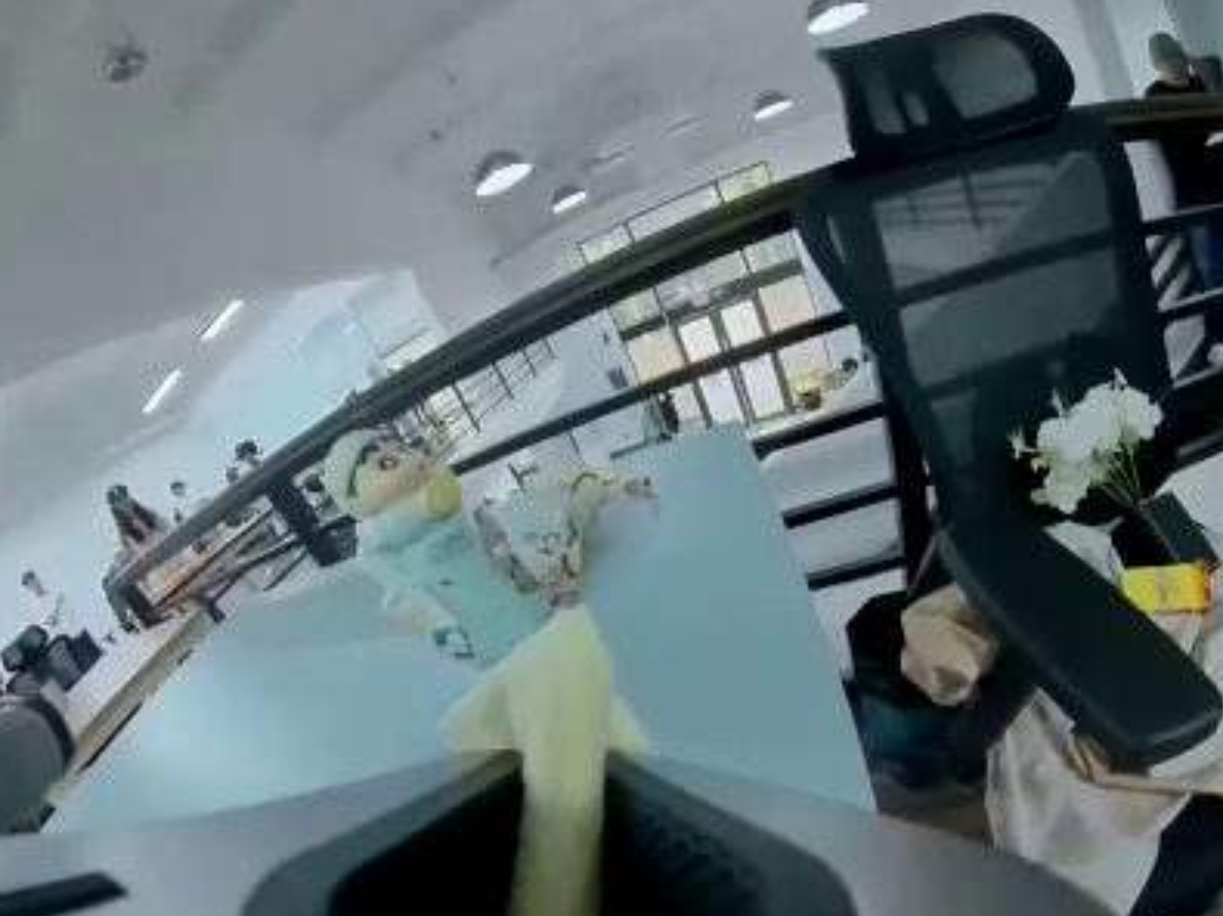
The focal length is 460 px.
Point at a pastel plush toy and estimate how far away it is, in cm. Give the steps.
Position in the image: (425, 555)
Endpoints: (379, 578), (467, 514)
Span in the image = √((467 - 379)² + (578 - 514)²) = 109 px
True span ≈ 7.6 cm
Distance = focal length × true span / span in the image = 460 × 7.6 / 109 = 32.1 cm
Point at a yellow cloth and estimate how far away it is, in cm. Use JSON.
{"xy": [549, 704], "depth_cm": 10.2}
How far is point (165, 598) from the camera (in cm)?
177.6
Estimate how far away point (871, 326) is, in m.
0.457
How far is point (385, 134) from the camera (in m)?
3.677
